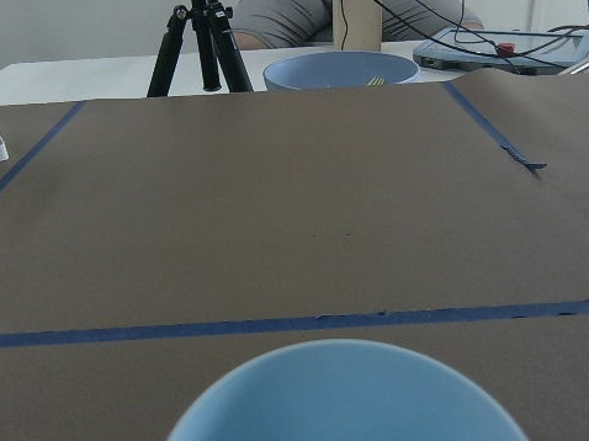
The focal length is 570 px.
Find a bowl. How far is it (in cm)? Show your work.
Location: (333, 69)
Opposite edges: (263, 74), (416, 63)
Size in pixels = √((416 - 263)² + (74 - 63)²) = 153 px
Real size ≈ 19.6 cm
Distance = focal length · real size / size in pixels = 570 · 19.6 / 153 = 73.0 cm
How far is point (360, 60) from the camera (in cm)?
80.1
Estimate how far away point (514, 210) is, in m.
0.376
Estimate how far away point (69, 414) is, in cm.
24.1
